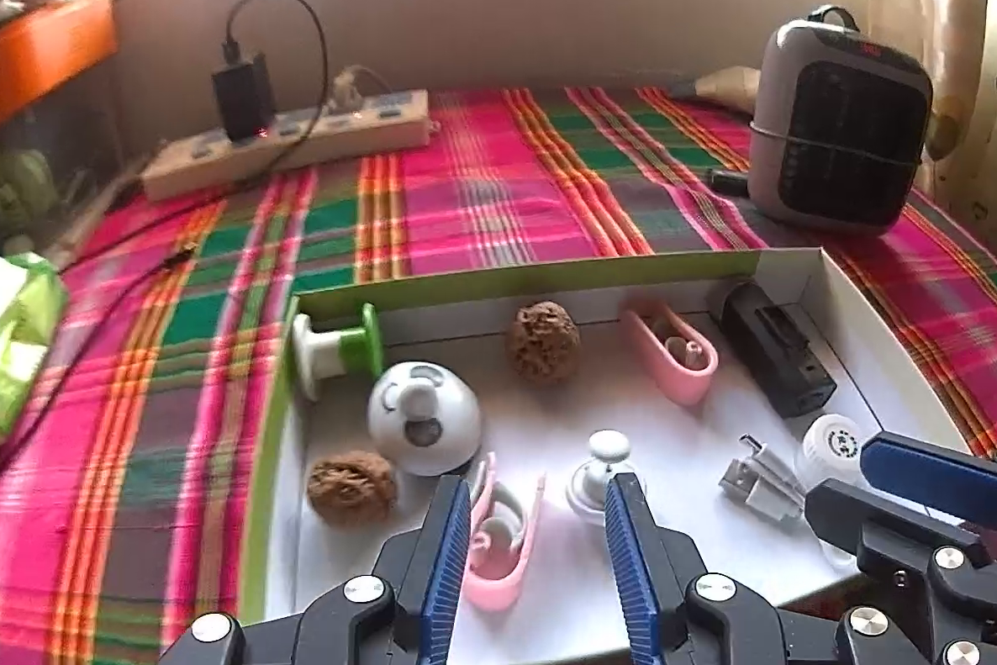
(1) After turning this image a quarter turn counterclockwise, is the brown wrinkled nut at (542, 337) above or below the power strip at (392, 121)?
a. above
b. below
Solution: a
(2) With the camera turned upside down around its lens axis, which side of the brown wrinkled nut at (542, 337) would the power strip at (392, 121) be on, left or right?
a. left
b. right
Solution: b
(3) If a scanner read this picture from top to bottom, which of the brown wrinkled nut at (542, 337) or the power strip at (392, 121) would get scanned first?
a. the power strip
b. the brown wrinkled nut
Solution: a
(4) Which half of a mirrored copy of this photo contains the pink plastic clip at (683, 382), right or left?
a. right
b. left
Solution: b
